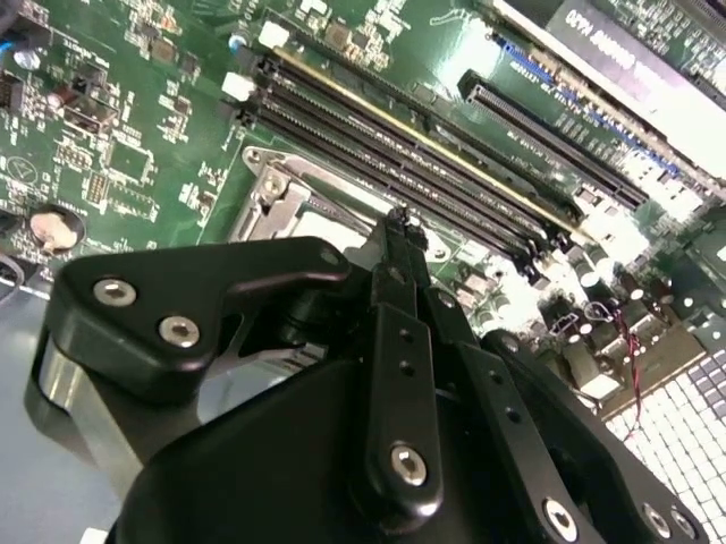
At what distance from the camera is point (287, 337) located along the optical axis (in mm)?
106

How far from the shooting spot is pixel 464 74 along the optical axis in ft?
0.539

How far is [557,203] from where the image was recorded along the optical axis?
0.189 metres

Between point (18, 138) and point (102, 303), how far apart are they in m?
0.165

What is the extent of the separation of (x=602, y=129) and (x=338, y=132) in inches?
4.10

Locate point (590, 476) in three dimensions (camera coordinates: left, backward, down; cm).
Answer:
(-4.5, -8.8, 4.1)

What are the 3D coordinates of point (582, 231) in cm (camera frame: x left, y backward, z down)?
(-8.6, -17.4, -1.5)

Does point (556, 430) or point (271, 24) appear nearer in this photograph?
point (556, 430)

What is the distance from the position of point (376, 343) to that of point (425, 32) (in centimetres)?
12.2

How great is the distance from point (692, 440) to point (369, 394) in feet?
0.625

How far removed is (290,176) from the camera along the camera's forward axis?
0.608 feet

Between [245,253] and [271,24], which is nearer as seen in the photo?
[245,253]

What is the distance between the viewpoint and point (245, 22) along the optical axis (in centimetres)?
15.5

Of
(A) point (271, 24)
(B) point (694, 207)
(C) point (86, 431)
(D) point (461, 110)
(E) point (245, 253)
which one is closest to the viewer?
(C) point (86, 431)

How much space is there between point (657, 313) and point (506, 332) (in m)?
0.140

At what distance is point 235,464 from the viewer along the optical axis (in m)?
0.060

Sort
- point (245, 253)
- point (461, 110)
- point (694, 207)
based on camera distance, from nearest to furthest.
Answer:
point (245, 253) → point (461, 110) → point (694, 207)

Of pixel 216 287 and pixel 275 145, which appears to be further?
pixel 275 145

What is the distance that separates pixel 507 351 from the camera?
4.46 inches

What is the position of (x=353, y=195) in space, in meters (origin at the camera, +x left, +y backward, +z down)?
(0.004, -0.193, -0.032)

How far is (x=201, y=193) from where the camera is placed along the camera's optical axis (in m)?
0.196

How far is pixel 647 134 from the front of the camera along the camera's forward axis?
0.105m
